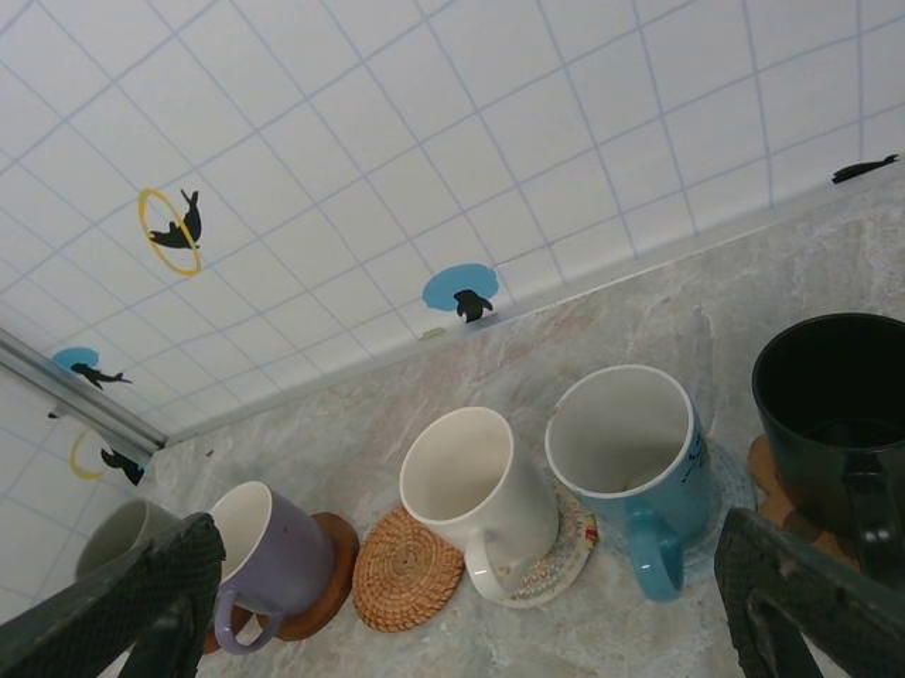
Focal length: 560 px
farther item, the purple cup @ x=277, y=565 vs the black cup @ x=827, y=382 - the purple cup
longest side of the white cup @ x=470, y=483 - 11.6 cm
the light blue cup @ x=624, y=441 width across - 6.7 cm
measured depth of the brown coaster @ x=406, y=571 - 43.7 cm
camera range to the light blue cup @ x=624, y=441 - 35.4 cm
